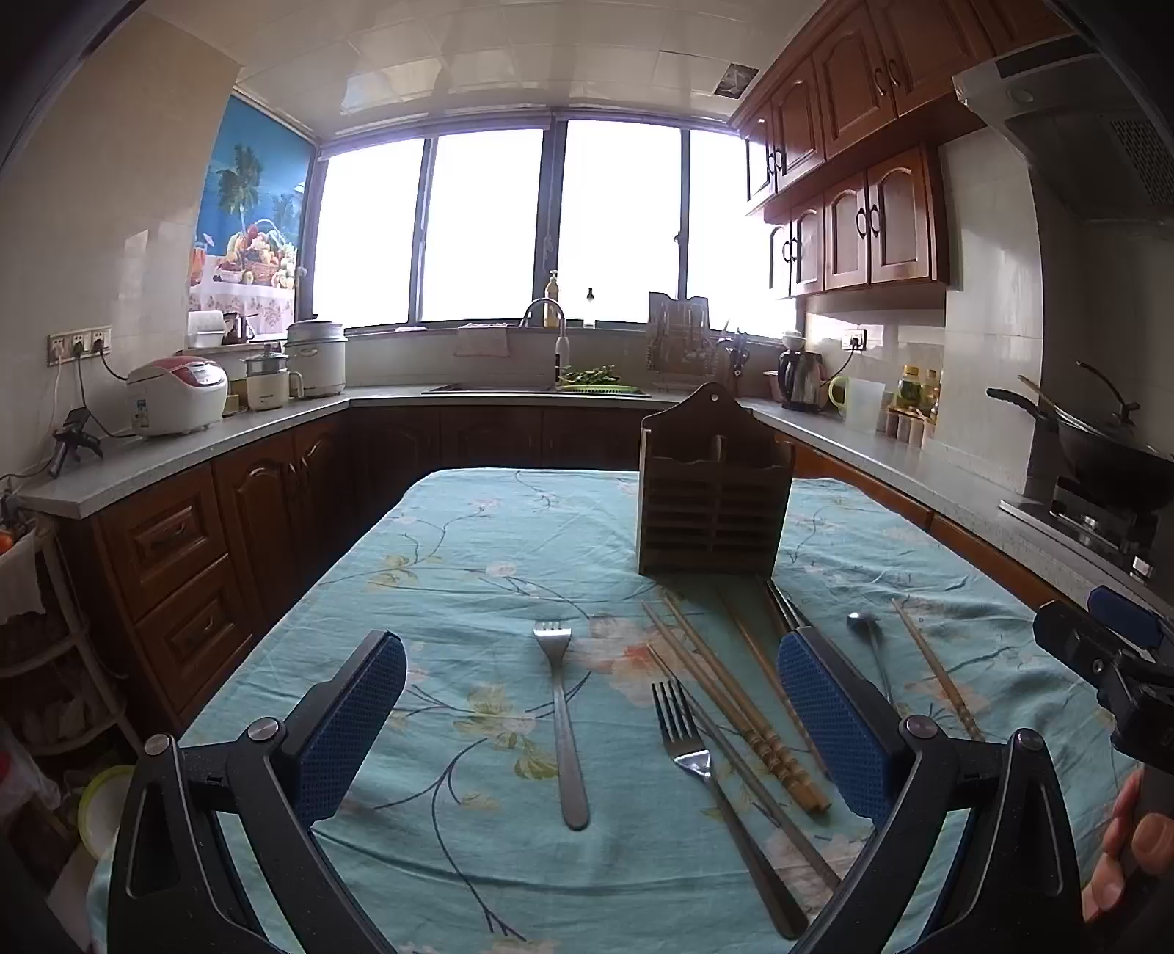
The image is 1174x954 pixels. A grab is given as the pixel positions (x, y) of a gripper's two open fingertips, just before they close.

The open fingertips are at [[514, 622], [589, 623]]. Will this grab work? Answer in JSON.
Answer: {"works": false, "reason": "misses"}

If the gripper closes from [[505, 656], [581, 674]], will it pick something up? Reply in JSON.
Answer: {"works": false, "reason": "slips"}

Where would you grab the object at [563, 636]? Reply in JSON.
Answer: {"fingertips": [[518, 647], [586, 651]]}

